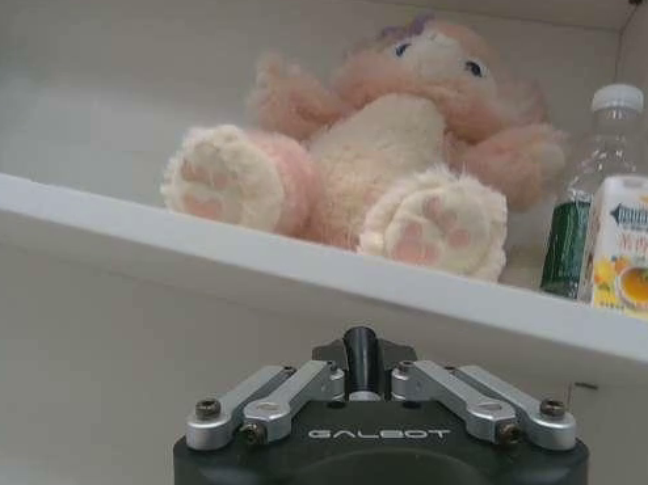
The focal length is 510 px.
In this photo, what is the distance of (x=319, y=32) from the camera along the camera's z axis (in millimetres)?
541

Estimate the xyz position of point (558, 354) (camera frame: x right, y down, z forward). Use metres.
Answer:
(0.115, 0.055, 0.248)

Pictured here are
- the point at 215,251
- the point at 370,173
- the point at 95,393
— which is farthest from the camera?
the point at 95,393

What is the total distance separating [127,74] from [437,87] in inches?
14.10

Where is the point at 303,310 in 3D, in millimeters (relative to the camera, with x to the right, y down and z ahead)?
(-14, 48, 366)

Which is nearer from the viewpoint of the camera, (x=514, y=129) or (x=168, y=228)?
(x=168, y=228)

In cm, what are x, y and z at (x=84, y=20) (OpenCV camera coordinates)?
(-27.6, -25.7, 59.1)

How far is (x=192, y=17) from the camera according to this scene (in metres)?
0.569

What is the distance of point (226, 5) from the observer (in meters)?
0.566

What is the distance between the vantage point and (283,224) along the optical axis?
29.7 cm

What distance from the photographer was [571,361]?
0.261 m

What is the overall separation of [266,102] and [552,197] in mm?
223

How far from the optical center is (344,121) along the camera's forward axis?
0.389 m

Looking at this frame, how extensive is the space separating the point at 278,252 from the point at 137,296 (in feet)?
1.032

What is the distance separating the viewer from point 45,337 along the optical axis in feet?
1.631

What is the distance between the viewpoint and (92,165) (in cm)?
54.0

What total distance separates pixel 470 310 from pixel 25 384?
453mm

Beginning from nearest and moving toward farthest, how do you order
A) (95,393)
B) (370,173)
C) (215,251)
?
(215,251) < (370,173) < (95,393)

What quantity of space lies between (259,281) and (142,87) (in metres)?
0.386

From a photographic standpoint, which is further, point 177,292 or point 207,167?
point 177,292

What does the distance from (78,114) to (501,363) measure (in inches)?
19.53

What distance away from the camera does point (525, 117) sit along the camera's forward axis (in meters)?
0.406

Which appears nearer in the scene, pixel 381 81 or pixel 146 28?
pixel 381 81
